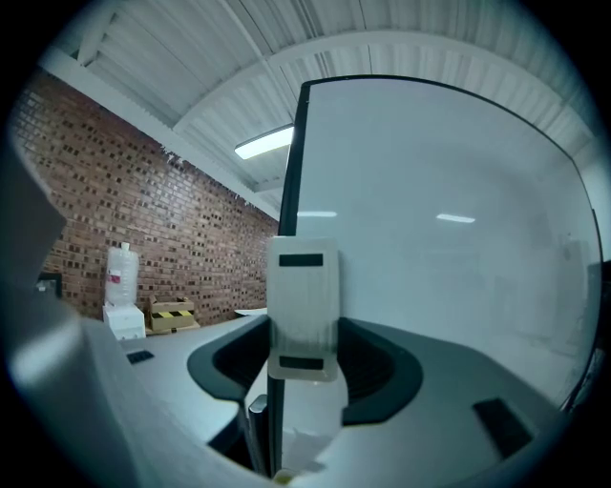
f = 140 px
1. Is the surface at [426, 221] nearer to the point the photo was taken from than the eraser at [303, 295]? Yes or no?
no
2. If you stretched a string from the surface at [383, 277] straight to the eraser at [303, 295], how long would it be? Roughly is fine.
8 centimetres
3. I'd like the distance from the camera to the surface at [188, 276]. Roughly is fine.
141 centimetres
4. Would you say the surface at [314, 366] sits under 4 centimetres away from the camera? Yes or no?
no
